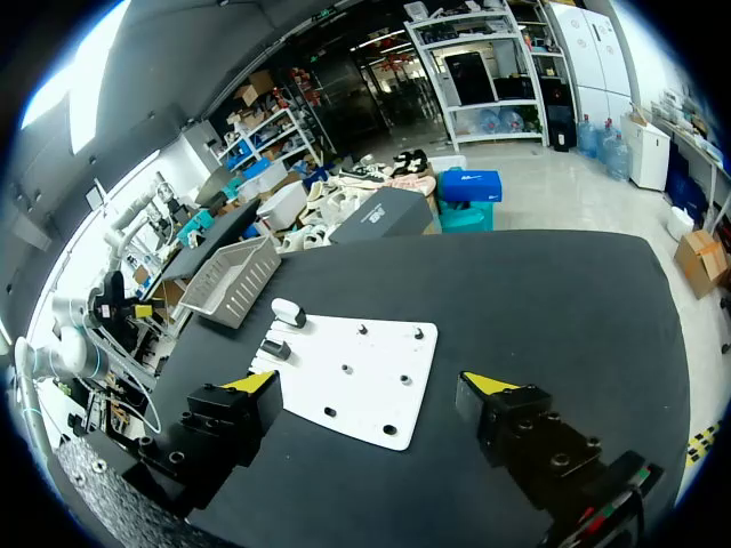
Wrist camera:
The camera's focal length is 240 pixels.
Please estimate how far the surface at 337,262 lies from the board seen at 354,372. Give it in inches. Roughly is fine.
10in

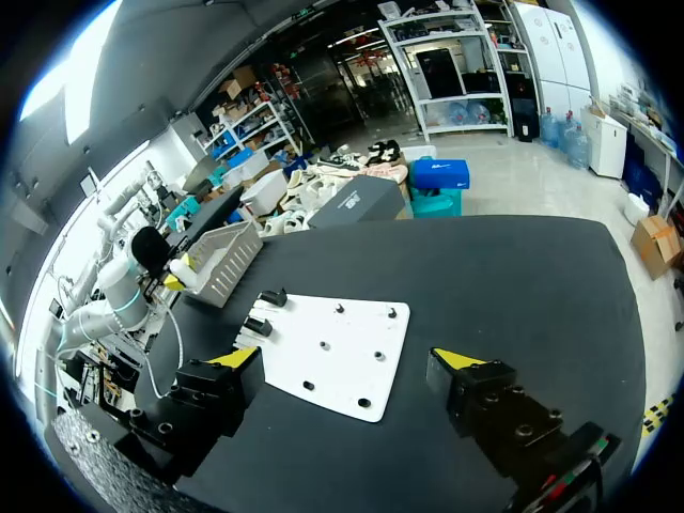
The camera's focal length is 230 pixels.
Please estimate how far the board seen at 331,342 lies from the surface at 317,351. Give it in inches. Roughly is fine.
1in

